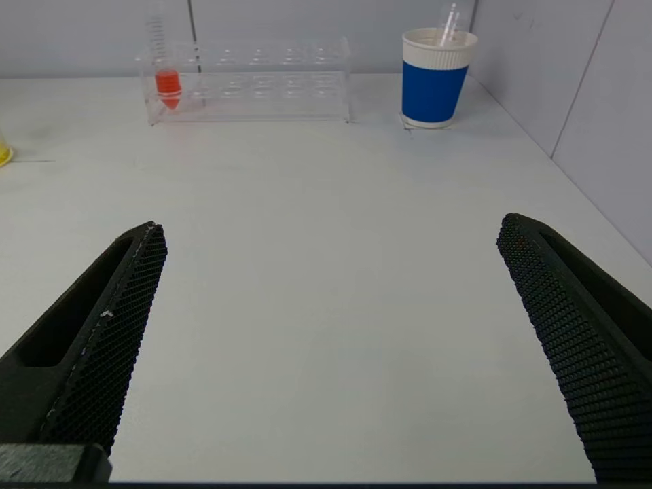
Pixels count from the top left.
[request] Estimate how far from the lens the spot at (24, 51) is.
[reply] I'd say 62.0 centimeters.
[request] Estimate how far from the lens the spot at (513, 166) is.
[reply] I'd say 44.8 centimeters.
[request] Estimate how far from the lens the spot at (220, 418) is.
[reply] I'd say 22.5 centimeters.
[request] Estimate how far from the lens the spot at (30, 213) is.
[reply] I'd say 36.3 centimeters.
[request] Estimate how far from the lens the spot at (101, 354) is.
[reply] I'd say 8.3 centimeters.
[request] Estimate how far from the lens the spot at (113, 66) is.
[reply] I'd say 64.3 centimeters.
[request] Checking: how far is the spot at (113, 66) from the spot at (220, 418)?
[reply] About 61.0 centimeters.
